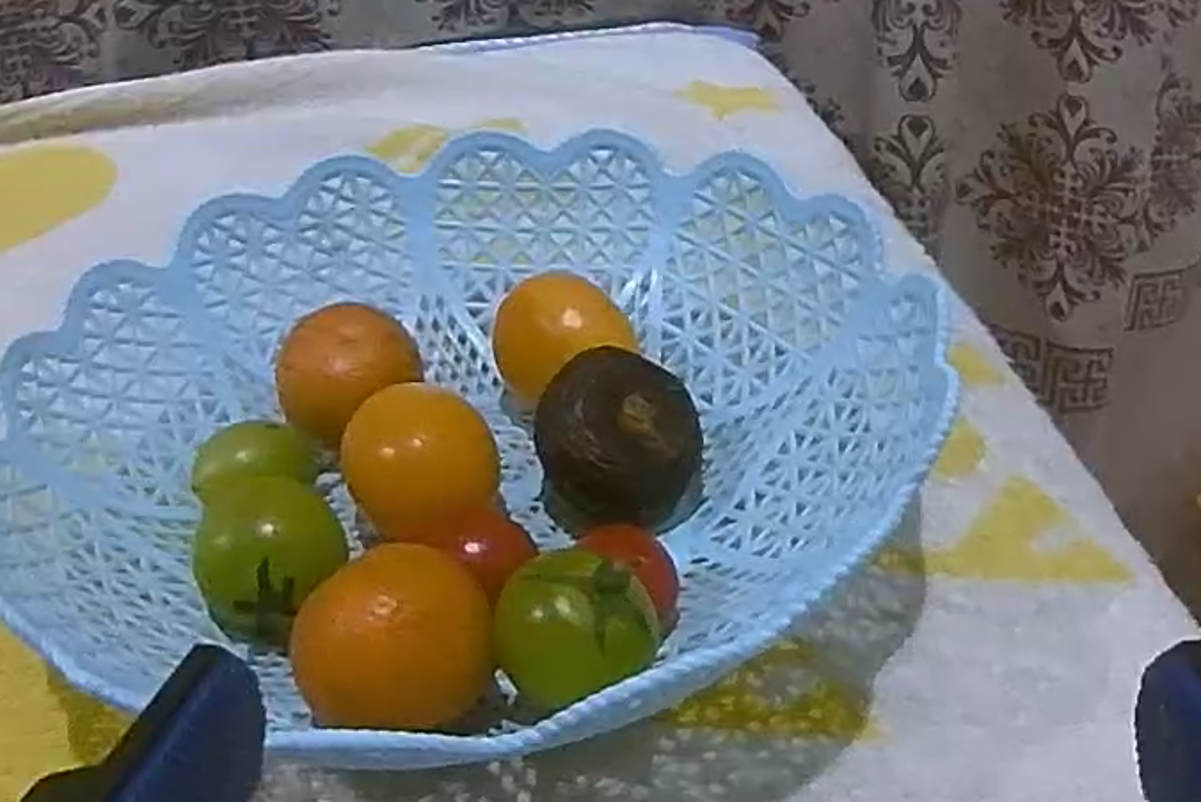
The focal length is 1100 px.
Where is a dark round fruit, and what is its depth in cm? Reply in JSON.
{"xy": [617, 433], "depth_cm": 24.2}
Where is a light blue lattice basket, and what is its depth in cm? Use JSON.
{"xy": [814, 361], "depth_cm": 26.3}
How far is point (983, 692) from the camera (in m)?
0.211
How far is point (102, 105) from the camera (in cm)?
50.1
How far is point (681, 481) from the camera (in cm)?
24.7
